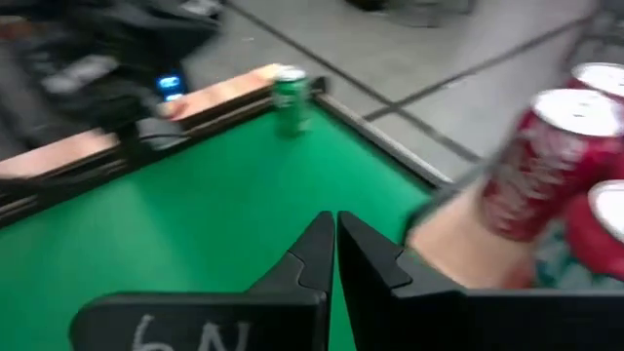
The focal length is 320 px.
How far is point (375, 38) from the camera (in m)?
2.796
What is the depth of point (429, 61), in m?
2.499
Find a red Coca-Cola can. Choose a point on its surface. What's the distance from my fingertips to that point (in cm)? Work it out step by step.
Where the fingertips would meet: pixel (340, 226), depth: about 10.9 cm
Red Coca-Cola can: pixel (562, 147), depth: about 21.3 cm
Forward = object depth - fingertip depth = 21.3 - 10.9 = 10.4 cm
Right of the fingertips: about 16.1 cm
Down from the fingertips: about -3.5 cm
Total distance = sqrt(forward^2 + right^2 + down^2) = sqrt(10.4^2 + 16.1^2 + (-3.5)^2) = 19.5 cm
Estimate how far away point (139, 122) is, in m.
0.553
